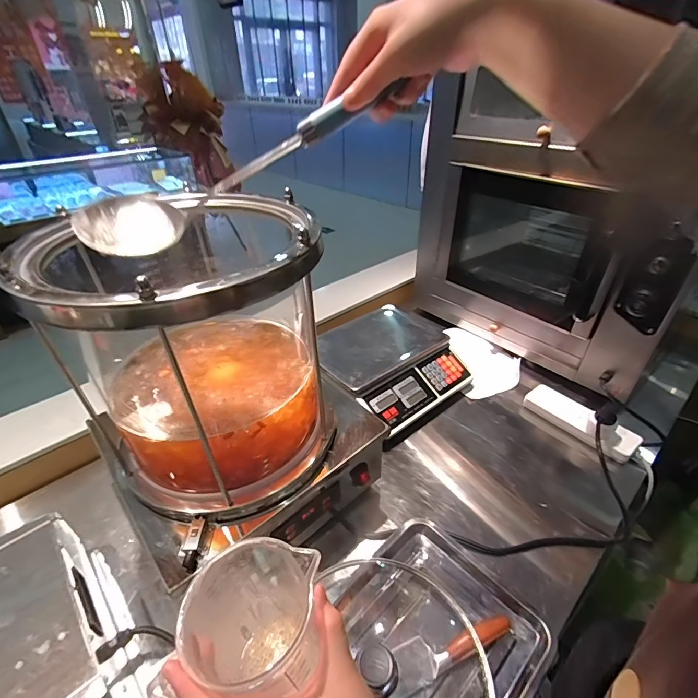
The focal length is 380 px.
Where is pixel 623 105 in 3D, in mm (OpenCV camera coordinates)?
(183, -161, 260)

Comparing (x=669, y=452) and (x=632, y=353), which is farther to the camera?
(x=669, y=452)

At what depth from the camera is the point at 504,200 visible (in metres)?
0.890

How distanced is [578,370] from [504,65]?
2.656 feet

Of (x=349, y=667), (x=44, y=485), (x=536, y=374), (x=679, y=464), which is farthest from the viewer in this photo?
(x=679, y=464)

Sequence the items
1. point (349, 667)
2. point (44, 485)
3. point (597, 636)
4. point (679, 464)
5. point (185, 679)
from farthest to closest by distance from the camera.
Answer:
point (679, 464), point (44, 485), point (597, 636), point (349, 667), point (185, 679)

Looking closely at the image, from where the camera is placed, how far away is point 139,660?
0.512 m

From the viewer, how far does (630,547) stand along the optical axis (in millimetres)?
992

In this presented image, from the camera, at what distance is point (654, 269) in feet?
2.326

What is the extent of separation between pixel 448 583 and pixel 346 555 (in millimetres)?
169

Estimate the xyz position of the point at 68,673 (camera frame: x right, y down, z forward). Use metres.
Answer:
(-0.289, 0.336, 0.384)

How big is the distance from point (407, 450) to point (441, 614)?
314mm

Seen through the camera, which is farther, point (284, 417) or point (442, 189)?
point (442, 189)

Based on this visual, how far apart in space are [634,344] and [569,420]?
202 millimetres

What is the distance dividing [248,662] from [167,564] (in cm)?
19.8

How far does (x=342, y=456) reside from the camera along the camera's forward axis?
0.592m

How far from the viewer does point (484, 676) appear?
18.47 inches

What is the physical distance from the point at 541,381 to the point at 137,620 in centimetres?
98.4

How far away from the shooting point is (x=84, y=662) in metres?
0.393

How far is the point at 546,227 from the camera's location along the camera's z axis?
3.419ft

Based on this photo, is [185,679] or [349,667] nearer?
[185,679]

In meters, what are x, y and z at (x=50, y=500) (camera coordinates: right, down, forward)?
(-0.572, 0.292, 0.726)

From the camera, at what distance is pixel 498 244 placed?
1.417 m
